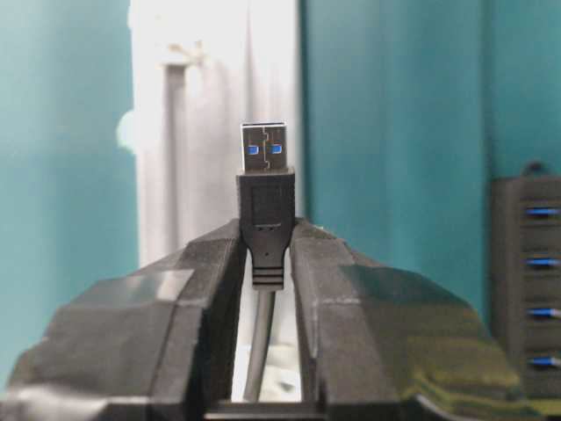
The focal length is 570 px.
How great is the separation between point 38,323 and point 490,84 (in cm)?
21.2

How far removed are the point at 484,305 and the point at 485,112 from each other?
8.4cm

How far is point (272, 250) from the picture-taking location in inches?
6.14

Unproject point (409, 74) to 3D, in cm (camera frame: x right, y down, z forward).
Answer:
(5.5, -5.8, 24.2)

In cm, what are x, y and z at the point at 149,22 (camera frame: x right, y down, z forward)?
(-5.1, -7.4, 22.5)

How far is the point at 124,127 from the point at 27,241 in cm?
5.9

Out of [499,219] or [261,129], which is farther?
[499,219]

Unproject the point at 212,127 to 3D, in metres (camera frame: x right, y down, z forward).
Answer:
(-0.027, -0.033, 0.226)

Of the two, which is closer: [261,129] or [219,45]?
[261,129]

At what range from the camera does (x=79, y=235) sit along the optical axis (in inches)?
8.92

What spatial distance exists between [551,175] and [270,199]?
15.7 cm

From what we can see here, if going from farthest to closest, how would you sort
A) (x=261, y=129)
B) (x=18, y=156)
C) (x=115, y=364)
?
(x=18, y=156)
(x=261, y=129)
(x=115, y=364)

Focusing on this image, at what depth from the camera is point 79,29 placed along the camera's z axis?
0.737 ft

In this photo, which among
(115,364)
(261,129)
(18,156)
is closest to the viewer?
(115,364)

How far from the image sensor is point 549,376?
9.26 inches

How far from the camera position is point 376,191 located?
242 millimetres

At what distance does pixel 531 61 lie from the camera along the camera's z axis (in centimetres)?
24.9

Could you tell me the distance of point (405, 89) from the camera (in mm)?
242

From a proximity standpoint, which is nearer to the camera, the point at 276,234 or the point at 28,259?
the point at 276,234

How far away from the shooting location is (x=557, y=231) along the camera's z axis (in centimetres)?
23.2

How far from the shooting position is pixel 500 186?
0.243m

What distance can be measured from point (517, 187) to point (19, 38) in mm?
208

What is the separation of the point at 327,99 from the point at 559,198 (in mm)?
102
